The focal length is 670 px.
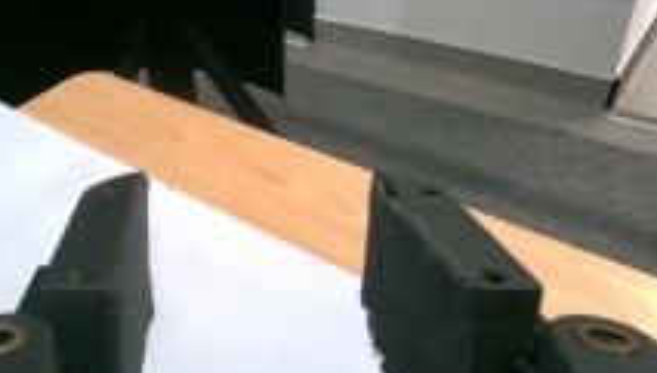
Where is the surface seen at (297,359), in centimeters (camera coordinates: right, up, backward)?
(-1.4, -7.6, -29.7)

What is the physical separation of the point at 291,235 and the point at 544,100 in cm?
134.5

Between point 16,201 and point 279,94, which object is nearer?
point 16,201

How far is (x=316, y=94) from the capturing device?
1.669m

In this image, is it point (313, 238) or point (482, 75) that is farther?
point (482, 75)

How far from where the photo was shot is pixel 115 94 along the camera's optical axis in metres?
0.513

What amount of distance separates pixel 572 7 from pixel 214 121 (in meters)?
1.217

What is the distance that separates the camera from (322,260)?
34.4cm

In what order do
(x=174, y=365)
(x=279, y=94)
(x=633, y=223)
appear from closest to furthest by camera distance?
(x=174, y=365) → (x=633, y=223) → (x=279, y=94)

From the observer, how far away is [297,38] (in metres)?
1.875

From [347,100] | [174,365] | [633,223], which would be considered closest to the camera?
[174,365]

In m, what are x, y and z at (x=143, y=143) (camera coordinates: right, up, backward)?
(-0.130, 0.030, -0.459)

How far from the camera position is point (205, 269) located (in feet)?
1.112

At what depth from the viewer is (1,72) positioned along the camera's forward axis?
0.980 metres

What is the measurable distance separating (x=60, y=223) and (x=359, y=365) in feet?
0.615

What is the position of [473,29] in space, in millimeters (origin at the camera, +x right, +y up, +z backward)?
(324, 363, -1641)

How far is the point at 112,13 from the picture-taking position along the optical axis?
46.57 inches

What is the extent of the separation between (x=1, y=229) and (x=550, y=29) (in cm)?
140.3

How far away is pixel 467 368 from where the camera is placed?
0.078 metres

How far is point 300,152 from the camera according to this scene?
44.9 cm

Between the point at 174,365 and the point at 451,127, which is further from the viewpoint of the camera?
the point at 451,127

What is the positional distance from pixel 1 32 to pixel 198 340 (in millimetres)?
847

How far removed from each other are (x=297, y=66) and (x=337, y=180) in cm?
139.5
